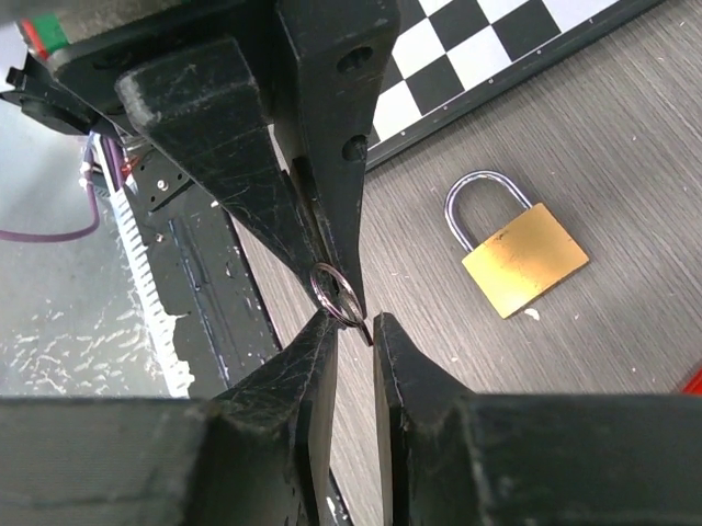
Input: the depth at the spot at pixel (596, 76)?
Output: ~31.6 cm.
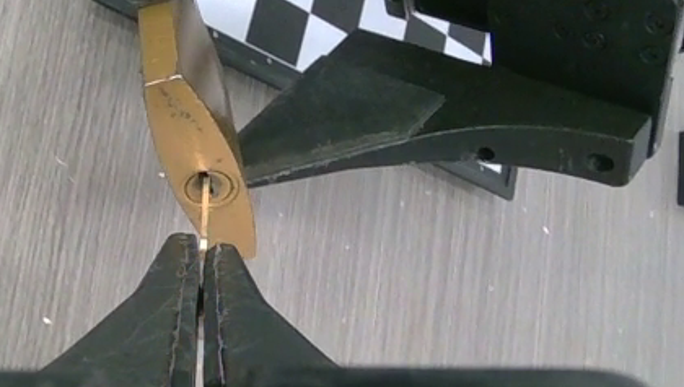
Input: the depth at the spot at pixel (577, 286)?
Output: ~58.6 cm.
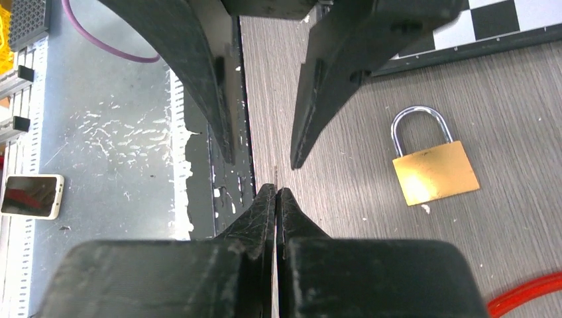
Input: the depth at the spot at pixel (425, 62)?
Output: ~29.6 cm.
